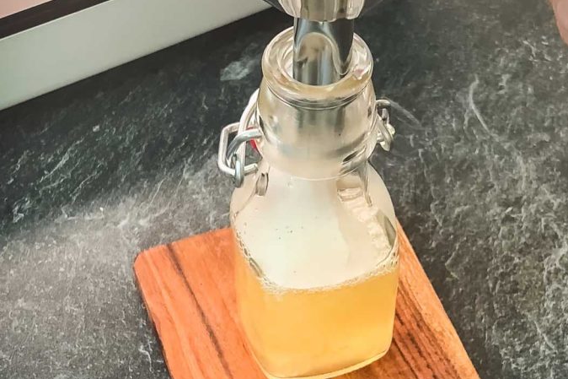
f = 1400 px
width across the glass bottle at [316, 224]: 2 in
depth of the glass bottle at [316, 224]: 18 in
